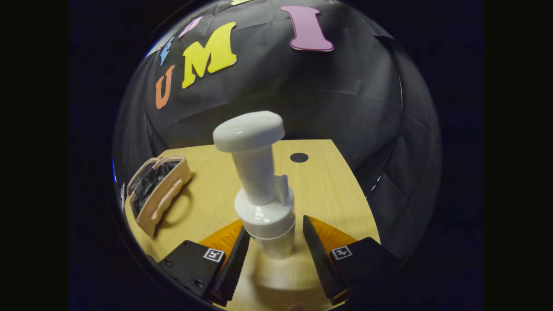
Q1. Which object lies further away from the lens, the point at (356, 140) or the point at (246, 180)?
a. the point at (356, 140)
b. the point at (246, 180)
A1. a

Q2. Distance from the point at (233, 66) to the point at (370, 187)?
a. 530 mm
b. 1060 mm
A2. b

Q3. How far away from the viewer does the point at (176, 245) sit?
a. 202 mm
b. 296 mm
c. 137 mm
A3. a

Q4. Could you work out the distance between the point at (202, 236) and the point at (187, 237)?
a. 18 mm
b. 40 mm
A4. b

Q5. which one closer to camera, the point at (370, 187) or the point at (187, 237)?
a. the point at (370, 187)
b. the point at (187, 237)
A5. b

